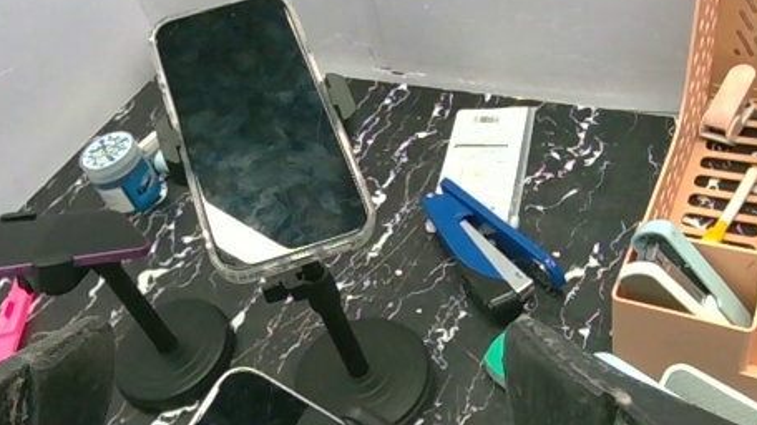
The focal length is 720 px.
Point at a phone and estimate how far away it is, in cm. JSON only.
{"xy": [286, 211], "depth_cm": 31.9}
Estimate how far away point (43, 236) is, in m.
0.491
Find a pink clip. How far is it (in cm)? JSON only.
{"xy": [7, 322], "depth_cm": 72.3}
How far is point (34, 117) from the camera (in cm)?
92.6
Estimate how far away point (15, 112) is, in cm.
90.4
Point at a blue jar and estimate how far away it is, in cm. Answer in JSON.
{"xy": [115, 165], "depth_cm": 76.0}
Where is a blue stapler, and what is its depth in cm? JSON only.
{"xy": [490, 249], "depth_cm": 59.9}
